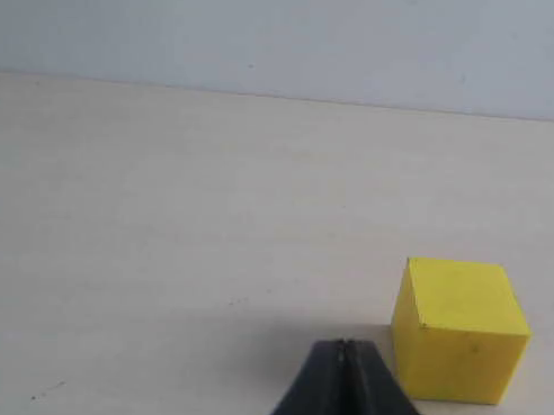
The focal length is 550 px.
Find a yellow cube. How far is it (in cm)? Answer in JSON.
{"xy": [458, 328], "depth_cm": 29.4}
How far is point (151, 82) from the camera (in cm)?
65.2
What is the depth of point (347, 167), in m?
0.555
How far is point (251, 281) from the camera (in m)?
0.399
